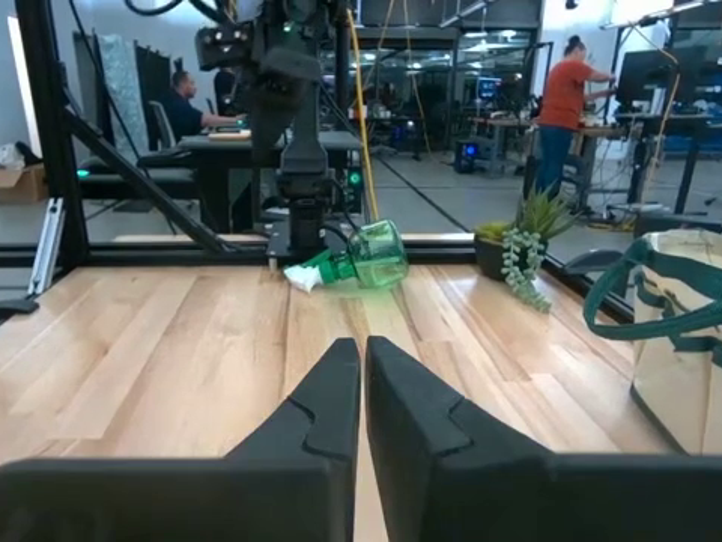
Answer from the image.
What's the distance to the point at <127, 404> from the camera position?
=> roughly 15.7 inches
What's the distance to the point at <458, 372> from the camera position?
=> roughly 18.8 inches
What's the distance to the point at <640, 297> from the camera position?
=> roughly 16.2 inches
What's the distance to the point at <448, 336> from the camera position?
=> roughly 21.6 inches
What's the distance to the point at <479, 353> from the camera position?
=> roughly 20.3 inches
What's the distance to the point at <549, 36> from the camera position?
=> roughly 209.3 inches
